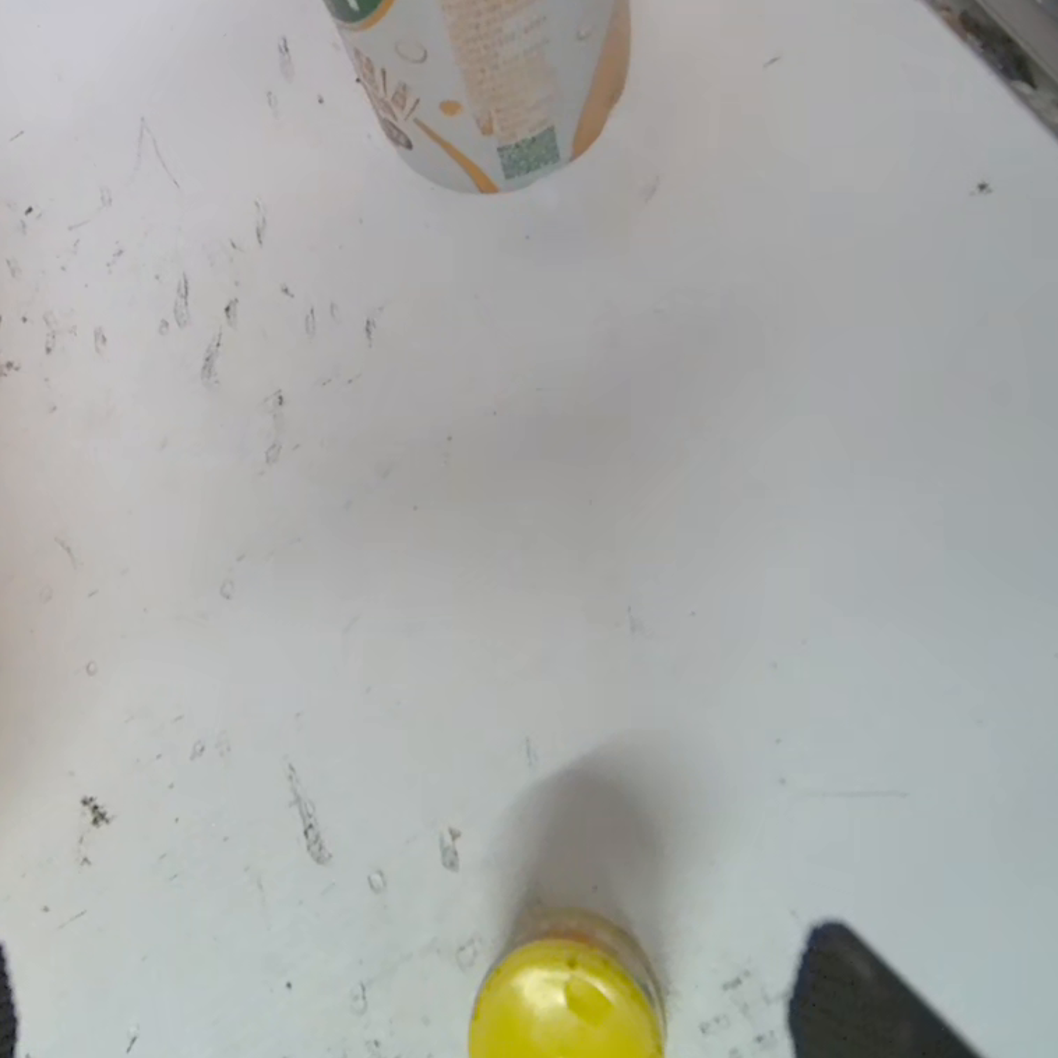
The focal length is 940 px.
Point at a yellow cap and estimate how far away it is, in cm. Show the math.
Pixel: (563, 1040)
Endpoints: (468, 1041), (665, 1041)
Size in pixels = 665 − 468 = 197 px
Real size ≈ 3.3 cm
Distance from the camera = focal length × real size / size in pixels = 940 × 3.3 / 197 = 15.7 cm
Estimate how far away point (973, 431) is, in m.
0.201
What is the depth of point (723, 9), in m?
0.241
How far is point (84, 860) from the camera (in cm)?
22.5
